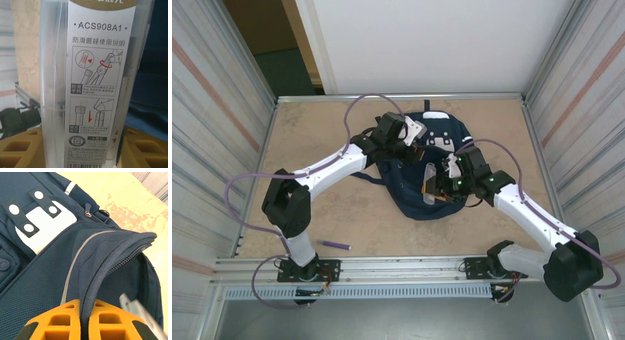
From the camera's viewpoint, is the spot at (21,90) closer in than the printed white label seen at (93,70)? Yes or no?
No

Depth-wise, the spot at (55,101) or the spot at (34,122): which comes first? Answer in a sentence.
Looking at the spot at (55,101) and the spot at (34,122), what sits nearer the lens is the spot at (55,101).

Estimate depth: the spot at (149,130). Answer in a sentence.
By my estimate, the spot at (149,130) is 19.7 cm from the camera.

what is distance of the spot at (77,113) to the camera
Answer in a sentence.
The range from the camera to the spot at (77,113) is 6.7 cm.

Estimate depth: the spot at (55,100). Answer in a sentence.
The spot at (55,100) appears at a camera distance of 6.7 cm.

Distance between the printed white label seen at (93,70) and the spot at (58,70) please
Answer in a sentence.
From the printed white label seen at (93,70) to the spot at (58,70) it is 1.6 cm.

Roughly how far is the spot at (21,90) from the spot at (34,122) in the actual scene? Answer in a sentence.
The spot at (21,90) and the spot at (34,122) sit about 26.1 cm from each other.

Depth estimate for the spot at (58,70), please. Answer in a sentence.
The spot at (58,70) sits 6.3 cm from the camera.

